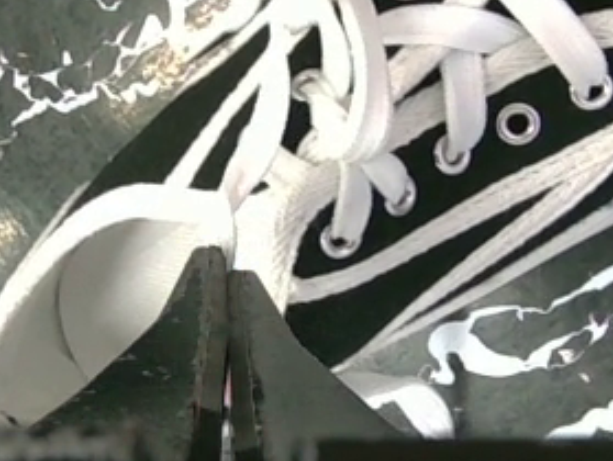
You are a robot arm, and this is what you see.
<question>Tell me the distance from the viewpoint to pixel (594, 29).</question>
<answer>17.4 centimetres</answer>
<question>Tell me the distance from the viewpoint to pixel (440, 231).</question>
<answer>18.1 centimetres</answer>
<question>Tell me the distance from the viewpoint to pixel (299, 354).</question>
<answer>10.1 centimetres</answer>
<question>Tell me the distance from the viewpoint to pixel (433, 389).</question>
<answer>25.1 centimetres</answer>
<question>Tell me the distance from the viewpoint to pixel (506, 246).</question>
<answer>18.7 centimetres</answer>
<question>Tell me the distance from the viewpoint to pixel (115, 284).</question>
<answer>21.0 centimetres</answer>
